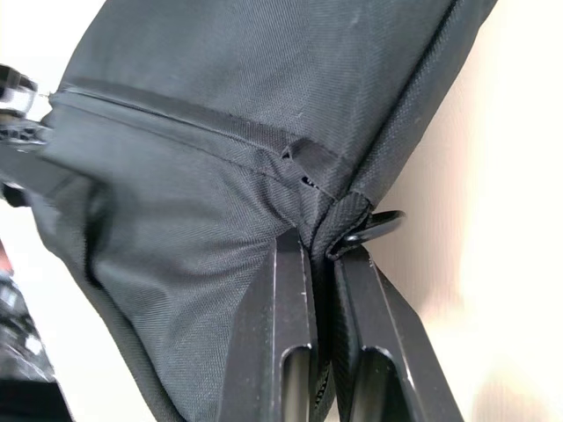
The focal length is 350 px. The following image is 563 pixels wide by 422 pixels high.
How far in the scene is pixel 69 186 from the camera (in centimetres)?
18.2

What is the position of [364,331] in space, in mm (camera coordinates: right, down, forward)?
(15, 22, 61)

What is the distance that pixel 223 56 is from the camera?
0.130m

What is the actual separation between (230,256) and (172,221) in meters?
0.035

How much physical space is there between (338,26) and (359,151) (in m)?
0.041

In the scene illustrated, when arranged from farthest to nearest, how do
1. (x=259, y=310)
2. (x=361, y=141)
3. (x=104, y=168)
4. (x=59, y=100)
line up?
(x=59, y=100) > (x=104, y=168) > (x=361, y=141) > (x=259, y=310)

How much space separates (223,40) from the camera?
131mm

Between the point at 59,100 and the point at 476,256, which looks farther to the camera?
the point at 59,100

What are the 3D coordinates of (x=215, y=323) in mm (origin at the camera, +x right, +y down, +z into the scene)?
(-21, 35, 107)

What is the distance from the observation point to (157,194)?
142mm

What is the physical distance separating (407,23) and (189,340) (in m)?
0.113

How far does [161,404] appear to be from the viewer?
0.387ft

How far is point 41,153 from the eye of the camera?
24.3 cm

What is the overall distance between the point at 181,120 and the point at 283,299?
0.100m

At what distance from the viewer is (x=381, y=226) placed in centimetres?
8.0

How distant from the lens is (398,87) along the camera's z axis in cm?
9.0

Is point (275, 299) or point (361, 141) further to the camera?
point (361, 141)
